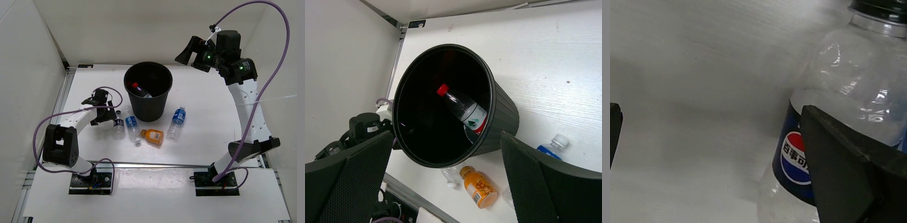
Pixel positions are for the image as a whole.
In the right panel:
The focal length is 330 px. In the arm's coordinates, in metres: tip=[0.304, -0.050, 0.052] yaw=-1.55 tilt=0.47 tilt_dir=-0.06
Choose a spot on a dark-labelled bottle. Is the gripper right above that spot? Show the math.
Dark-labelled bottle: pixel (851, 97)
Going straight down, the gripper lands at: (708, 74)
Offset right in the image ≈ 0.062 m
Offset up in the image ≈ 0.010 m, ignoring height (the point only appears below the landing spot because of the viewpoint)
Image right, in the arm's axes = (cos(yaw), sin(yaw)) = (cos(-1.55), sin(-1.55)) = (0.021, -1.000)
Image up, in the arm's axes = (-sin(yaw), cos(yaw)) = (1.000, 0.021)
Move = offset right × image right + offset up × image up = 0.062 × (0.021, -1.000) + 0.010 × (1.000, 0.021) = (0.011, -0.062) m
New position = tip + move = (0.304, -0.050) + (0.011, -0.062) = (0.315, -0.112) m
Distance to move = √(0.011² + (-0.062)²) = 0.063 m
Lined up (within 0.02 m)? 0.063 ≥ 0.02, so no
